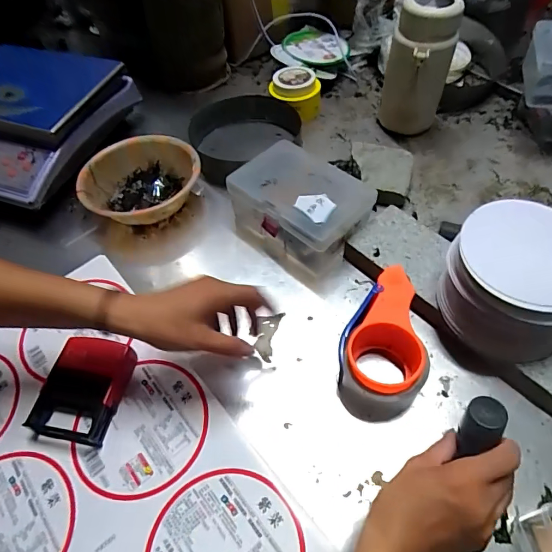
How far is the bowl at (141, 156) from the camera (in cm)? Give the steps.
Opposite edges: (76, 180), (197, 180)
Physical size ≈ 19.2 cm
Size in pixels = 197 − 76 = 121 px
Focal length ≈ 420 px
Depth = focal length × physical size / size in pixels = 420 × 19.2 / 121 = 66.6 cm
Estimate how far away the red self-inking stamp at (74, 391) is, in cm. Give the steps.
Opposite edges: (104, 338), (60, 440)
Physical size ≈ 12.6 cm
Size in pixels = √((104 − 60)² + (440 − 338)²) = 111 px
Depth = focal length × physical size / size in pixels = 420 × 12.6 / 111 = 47.7 cm
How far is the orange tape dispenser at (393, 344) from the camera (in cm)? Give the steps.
Opposite edges: (389, 266), (385, 421)
Physical size ≈ 17.9 cm
Size in pixels = √((389 − 385)² + (421 − 266)²) = 155 px
Depth = focal length × physical size / size in pixels = 420 × 17.9 / 155 = 48.5 cm
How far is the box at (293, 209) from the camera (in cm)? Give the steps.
Opposite edges: (226, 178), (343, 249)
Physical size ≈ 19.7 cm
Size in pixels = √((343 − 226)² + (249 − 178)²) = 137 px
Depth = focal length × physical size / size in pixels = 420 × 19.7 / 137 = 60.4 cm
